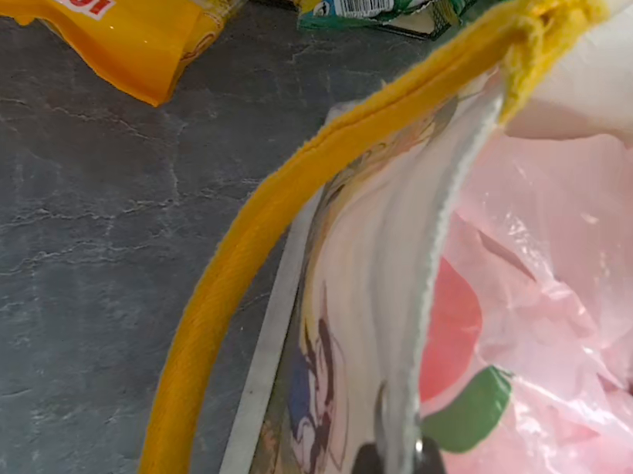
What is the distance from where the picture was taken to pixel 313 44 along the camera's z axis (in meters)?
0.34

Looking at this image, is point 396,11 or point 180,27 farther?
point 396,11

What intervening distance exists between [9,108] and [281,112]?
13.9 centimetres

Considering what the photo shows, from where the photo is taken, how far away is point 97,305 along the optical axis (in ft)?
0.90

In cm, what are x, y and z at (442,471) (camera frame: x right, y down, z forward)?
(1.9, 3.2, 7.9)

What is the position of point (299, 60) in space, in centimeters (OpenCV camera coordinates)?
(-1.0, -10.9, 33.5)

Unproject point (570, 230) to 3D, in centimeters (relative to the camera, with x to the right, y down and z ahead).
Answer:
(7.6, -0.2, 14.7)

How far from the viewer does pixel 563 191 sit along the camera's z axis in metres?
0.15

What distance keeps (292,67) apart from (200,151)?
81mm

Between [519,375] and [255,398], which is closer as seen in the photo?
[519,375]

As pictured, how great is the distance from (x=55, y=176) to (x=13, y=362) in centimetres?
8.2

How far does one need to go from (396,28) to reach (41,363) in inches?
11.19

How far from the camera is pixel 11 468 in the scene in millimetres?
254

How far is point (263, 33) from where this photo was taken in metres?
0.33

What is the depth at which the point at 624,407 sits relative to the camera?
134 millimetres

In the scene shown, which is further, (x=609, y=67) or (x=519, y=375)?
(x=609, y=67)

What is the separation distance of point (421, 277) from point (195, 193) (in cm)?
23.7

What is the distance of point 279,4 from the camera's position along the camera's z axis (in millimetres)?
333

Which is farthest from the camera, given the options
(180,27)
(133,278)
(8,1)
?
(133,278)

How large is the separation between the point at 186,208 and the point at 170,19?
0.10 m

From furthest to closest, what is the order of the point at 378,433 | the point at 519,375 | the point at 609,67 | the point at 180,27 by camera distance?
the point at 180,27 > the point at 609,67 > the point at 519,375 > the point at 378,433

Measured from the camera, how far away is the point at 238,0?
26.6 cm

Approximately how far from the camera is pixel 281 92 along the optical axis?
327 millimetres
